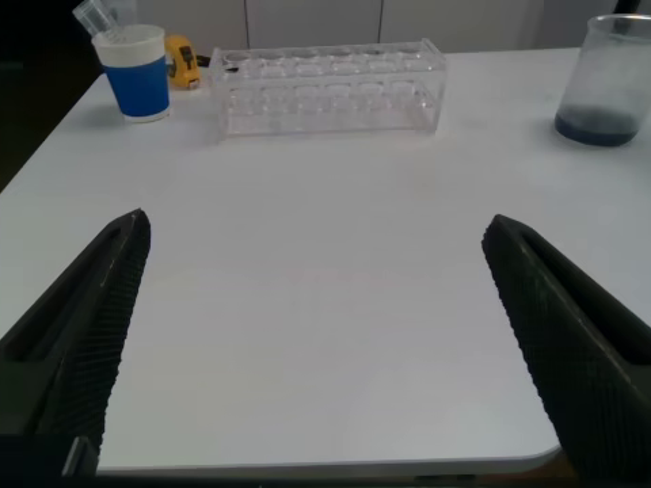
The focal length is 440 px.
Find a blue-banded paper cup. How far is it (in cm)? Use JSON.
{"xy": [130, 52], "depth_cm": 46.0}
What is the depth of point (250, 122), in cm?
46.9
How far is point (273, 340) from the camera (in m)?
0.268
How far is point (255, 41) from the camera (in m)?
1.326
